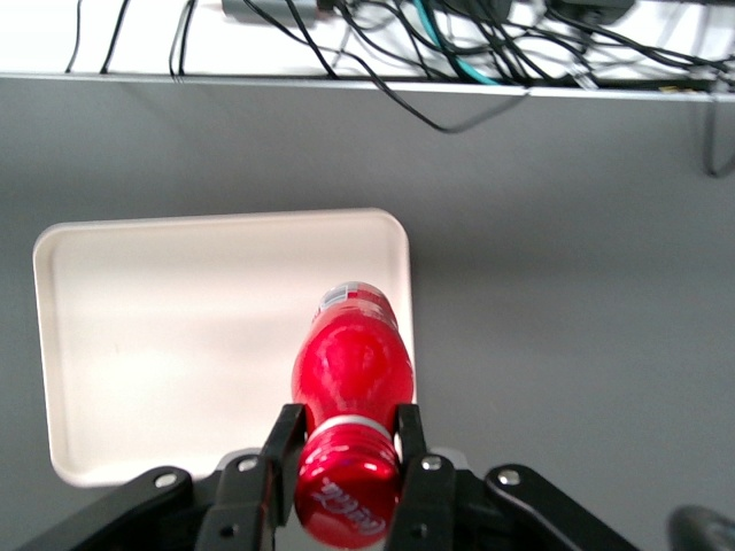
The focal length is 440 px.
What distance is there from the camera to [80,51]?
0.445 metres

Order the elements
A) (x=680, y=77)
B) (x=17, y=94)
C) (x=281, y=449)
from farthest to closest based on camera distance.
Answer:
(x=680, y=77), (x=17, y=94), (x=281, y=449)

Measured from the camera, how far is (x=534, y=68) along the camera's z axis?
47.3cm

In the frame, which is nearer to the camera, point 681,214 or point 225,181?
point 225,181

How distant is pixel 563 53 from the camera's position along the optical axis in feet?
1.560

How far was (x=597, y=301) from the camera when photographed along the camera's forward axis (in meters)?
0.485

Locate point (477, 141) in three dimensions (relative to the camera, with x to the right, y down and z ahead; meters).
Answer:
(0.110, -0.142, 0.465)

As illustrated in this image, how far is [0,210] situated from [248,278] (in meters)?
0.254

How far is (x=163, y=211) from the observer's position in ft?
1.473

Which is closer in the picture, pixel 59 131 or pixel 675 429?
pixel 59 131

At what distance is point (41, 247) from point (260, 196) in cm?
22.3

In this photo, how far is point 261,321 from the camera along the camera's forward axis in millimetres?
460

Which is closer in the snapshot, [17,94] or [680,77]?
[17,94]

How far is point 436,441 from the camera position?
1.578 ft

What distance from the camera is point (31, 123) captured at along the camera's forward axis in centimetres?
43.6

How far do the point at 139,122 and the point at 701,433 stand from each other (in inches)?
27.61

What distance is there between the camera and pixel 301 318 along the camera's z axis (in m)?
0.463

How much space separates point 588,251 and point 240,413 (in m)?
0.412

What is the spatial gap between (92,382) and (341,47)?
17.06 inches

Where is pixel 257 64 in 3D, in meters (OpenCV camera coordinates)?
(-0.119, -0.219, 0.456)

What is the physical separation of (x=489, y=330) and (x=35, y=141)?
504 mm

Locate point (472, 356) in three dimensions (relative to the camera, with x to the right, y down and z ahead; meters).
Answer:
(0.108, 0.087, 0.478)

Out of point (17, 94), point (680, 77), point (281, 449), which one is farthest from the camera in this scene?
point (680, 77)
